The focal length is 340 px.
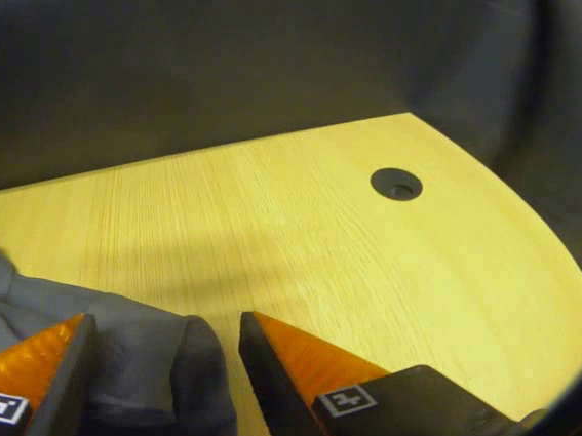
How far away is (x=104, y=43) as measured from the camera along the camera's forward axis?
195 mm

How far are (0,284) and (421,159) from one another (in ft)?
1.435

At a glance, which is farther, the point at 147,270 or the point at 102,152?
the point at 102,152

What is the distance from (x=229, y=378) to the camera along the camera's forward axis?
0.178 m

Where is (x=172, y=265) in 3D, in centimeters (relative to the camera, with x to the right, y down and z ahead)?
(-8.7, 4.2, 23.6)

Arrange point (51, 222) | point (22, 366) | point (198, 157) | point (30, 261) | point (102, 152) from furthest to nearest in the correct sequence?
point (198, 157) → point (102, 152) → point (51, 222) → point (30, 261) → point (22, 366)

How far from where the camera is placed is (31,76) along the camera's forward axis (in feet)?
0.604

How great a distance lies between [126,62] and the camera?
220 mm

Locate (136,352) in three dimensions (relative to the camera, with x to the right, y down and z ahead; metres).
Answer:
(-0.079, 0.091, 0.160)

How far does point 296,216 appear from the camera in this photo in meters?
0.284

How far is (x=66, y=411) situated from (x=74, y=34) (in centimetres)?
27.7

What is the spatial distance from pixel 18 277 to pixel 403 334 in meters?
0.297

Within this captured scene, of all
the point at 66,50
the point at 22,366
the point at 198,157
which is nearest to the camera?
the point at 22,366

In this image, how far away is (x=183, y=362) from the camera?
6.61 inches

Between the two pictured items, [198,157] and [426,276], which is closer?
[426,276]

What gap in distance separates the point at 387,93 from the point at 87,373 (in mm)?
431

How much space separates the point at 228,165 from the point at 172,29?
0.165 metres

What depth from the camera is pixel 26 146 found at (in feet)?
0.785

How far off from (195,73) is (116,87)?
7.4 cm

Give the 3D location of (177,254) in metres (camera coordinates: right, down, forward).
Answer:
(-0.087, 0.034, 0.244)

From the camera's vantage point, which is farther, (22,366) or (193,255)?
(193,255)

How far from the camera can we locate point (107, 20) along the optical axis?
17.9 cm

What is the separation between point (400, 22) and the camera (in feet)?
0.981
